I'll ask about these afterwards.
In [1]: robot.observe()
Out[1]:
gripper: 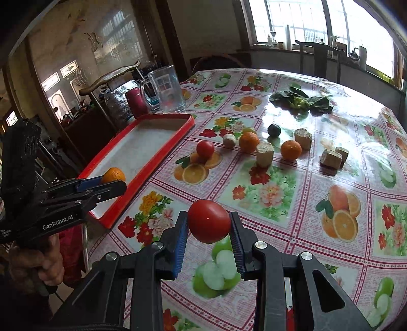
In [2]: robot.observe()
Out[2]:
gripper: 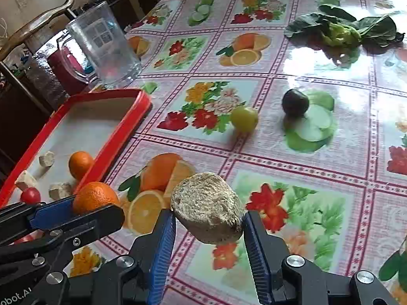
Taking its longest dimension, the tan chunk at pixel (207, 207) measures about 41mm.
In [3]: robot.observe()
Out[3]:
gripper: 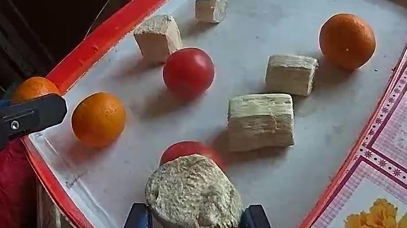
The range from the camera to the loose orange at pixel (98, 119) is 185mm.
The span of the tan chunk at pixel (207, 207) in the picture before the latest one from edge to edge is 29mm.
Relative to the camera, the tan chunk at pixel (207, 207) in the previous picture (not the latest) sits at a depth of 111mm.
